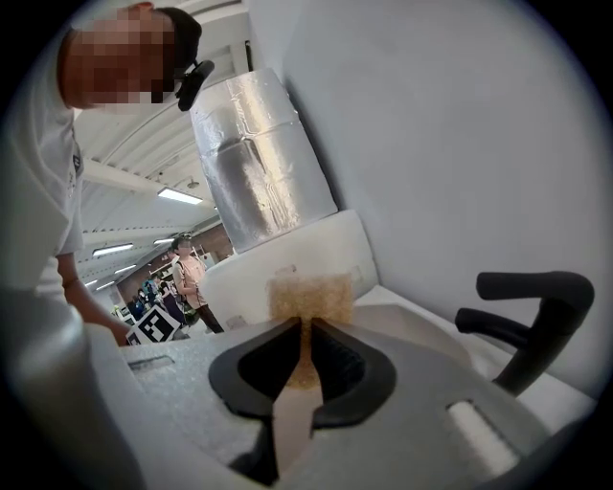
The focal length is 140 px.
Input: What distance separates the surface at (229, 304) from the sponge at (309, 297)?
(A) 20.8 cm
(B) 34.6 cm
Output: (B)
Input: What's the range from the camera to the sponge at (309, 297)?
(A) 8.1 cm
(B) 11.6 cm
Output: (B)
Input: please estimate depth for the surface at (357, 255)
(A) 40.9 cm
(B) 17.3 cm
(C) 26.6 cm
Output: (A)
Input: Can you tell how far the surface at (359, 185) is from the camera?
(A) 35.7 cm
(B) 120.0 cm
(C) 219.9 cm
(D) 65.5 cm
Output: (A)
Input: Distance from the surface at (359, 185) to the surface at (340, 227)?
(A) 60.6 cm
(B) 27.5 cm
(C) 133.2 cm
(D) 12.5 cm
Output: (D)
